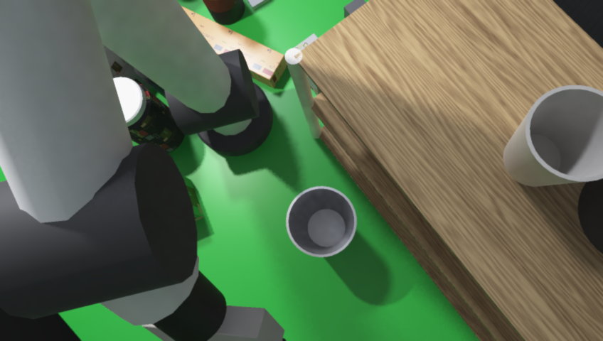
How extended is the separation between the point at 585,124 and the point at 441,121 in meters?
0.112

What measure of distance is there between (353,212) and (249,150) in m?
0.216

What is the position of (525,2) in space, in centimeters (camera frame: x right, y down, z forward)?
(21.2, -15.9, 42.0)

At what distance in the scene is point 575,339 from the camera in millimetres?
357

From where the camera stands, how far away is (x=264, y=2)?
751mm

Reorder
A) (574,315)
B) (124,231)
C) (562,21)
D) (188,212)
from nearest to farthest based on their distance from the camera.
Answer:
(124,231), (188,212), (574,315), (562,21)

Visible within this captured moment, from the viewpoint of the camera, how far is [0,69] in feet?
0.693

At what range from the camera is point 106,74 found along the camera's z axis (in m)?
0.251

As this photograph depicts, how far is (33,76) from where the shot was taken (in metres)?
0.217

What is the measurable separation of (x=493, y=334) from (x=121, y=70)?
606mm

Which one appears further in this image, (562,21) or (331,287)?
(331,287)

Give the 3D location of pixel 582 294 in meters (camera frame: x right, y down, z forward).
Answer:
(0.230, 0.102, 0.364)

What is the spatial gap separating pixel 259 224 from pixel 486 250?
0.373 metres

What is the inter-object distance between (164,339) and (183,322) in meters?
0.099

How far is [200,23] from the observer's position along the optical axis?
28.32 inches

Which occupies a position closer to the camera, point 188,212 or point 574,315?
point 188,212

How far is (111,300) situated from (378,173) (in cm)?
33.6

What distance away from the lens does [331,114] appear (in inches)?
21.89

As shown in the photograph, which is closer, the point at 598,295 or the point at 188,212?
the point at 188,212

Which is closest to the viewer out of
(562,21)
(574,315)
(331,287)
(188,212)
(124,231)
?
(124,231)

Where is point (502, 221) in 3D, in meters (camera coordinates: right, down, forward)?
(0.173, 0.044, 0.382)

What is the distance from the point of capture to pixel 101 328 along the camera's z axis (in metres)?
0.674

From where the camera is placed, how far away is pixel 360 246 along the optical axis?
65.4 cm
